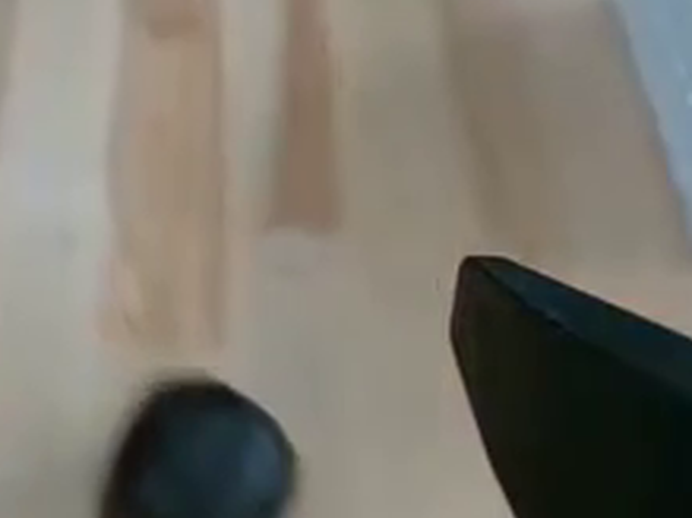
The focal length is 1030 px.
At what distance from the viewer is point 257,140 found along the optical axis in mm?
400

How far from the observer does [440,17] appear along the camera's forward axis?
1.494ft

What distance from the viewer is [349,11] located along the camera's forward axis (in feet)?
1.469

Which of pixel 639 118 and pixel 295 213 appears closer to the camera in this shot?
pixel 295 213

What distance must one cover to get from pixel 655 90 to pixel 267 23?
153 mm

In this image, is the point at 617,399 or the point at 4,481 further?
the point at 4,481

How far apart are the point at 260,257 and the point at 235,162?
0.139 ft

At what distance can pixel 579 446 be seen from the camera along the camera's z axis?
0.317ft

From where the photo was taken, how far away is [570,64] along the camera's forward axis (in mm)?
454

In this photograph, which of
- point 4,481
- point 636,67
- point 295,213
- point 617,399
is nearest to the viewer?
point 617,399

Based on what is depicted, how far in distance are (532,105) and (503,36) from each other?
38mm

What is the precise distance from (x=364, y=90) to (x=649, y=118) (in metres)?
0.111

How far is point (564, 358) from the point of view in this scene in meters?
0.098

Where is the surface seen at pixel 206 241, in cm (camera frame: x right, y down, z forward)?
(-5.0, -0.6, 36.9)

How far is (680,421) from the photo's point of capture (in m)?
0.085

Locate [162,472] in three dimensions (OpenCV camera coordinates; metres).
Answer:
(-0.049, 0.057, 0.279)

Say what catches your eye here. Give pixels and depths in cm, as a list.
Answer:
- ball [197,478]: 27.9 cm

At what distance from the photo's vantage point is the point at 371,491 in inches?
13.19
